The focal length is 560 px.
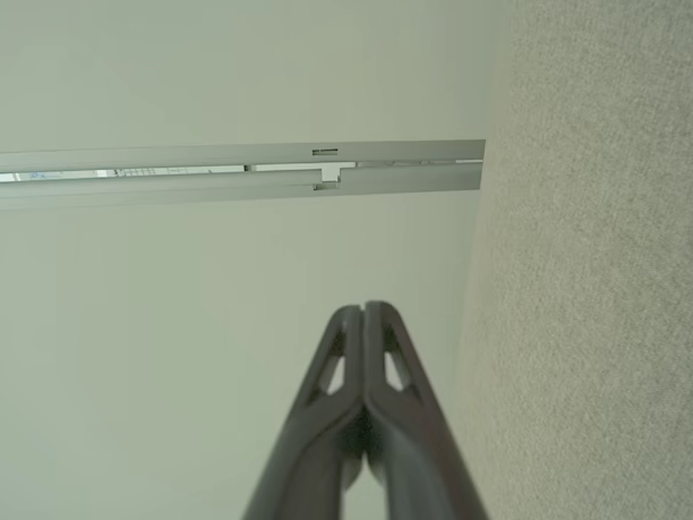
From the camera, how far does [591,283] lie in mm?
254

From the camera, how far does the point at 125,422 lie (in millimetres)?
953

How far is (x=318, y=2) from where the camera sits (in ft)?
2.185

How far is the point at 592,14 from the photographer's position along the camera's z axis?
9.98 inches

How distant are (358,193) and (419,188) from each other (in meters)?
0.087

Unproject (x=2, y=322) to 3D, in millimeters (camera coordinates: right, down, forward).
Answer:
(-515, 94, 832)

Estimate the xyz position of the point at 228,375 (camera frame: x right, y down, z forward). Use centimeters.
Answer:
(-19.4, 19.1, 91.9)

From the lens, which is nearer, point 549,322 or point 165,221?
point 549,322

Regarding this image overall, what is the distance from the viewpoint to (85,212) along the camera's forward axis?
2.492ft

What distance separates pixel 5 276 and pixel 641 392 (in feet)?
2.742

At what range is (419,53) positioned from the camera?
0.706 metres

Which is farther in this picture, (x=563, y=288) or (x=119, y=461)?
(x=119, y=461)

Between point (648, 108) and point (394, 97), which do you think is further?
point (394, 97)

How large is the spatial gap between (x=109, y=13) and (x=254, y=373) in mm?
559

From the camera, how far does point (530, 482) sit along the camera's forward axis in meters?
0.332

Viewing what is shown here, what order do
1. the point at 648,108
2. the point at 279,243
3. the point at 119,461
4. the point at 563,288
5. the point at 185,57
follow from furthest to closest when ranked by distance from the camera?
the point at 119,461 → the point at 279,243 → the point at 185,57 → the point at 563,288 → the point at 648,108

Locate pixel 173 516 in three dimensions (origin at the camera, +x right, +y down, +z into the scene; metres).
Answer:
(-0.340, 0.506, 1.088)

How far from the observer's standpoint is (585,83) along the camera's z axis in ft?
0.849

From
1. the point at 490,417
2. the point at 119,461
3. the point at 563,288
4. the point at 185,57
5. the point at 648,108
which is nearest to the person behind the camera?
the point at 648,108

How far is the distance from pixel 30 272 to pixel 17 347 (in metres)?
0.144

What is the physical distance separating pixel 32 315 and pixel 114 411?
0.220 meters

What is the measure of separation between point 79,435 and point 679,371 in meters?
0.996

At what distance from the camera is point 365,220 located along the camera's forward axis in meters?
0.803
